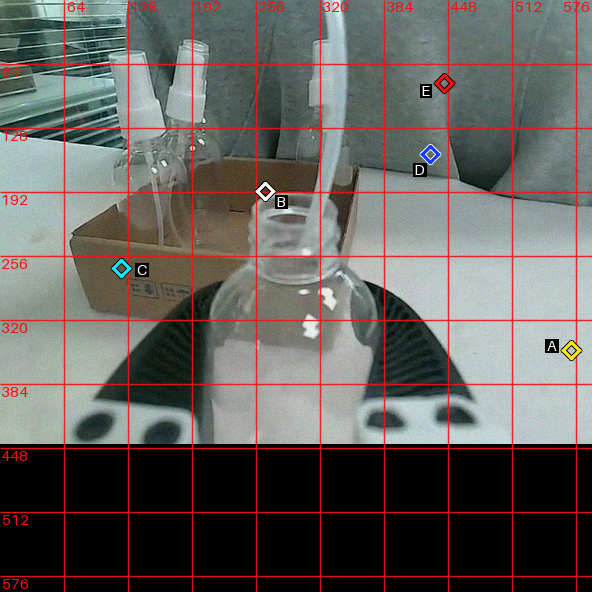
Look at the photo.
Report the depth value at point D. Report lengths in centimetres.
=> It's 48.4cm away.
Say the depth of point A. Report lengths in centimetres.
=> It's roughly 25.5cm from the lens.
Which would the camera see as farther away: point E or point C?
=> Point E is further.
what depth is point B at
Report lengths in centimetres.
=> It's roughly 41.9cm from the lens.
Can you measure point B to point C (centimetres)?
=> They're about 19.0cm apart.
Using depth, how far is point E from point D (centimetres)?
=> They're about 8.6cm apart.
